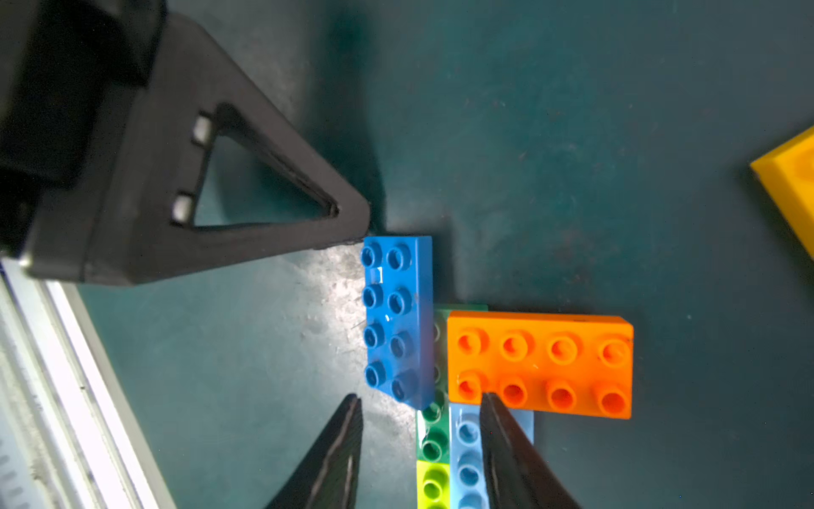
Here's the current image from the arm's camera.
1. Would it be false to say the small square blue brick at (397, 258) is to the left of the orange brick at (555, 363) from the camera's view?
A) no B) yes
A
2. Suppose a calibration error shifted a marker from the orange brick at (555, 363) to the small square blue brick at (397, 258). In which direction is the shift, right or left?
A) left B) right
A
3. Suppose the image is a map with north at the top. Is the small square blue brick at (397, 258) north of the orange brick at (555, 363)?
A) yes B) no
A
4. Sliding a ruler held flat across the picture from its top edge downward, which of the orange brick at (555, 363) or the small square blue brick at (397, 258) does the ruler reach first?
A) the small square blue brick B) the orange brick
A
